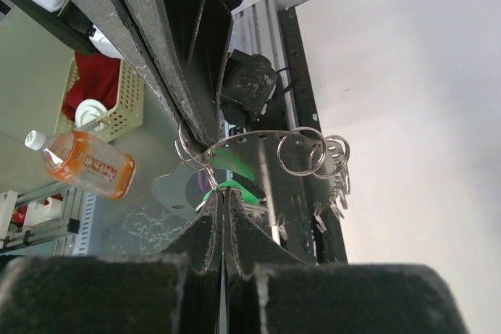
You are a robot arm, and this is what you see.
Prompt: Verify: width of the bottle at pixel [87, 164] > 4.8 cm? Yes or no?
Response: yes

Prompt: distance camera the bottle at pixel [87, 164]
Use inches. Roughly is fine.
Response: 22

